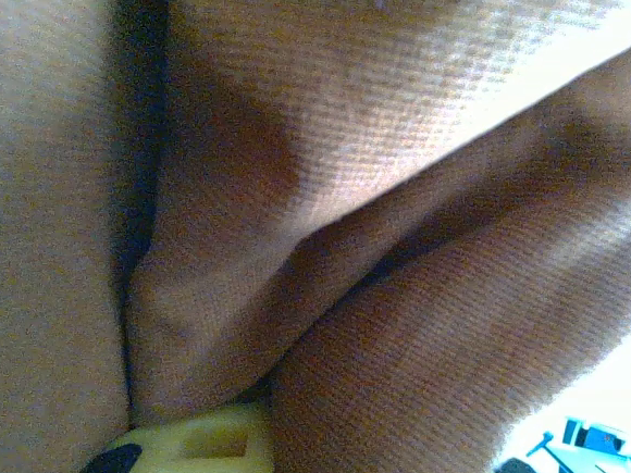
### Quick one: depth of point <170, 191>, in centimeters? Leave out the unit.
6.4

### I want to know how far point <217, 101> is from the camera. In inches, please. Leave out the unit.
2.2

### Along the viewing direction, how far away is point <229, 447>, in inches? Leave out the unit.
2.7

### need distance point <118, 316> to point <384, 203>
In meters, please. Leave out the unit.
0.046

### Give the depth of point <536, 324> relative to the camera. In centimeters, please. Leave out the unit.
5.6

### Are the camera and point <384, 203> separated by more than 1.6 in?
Yes.

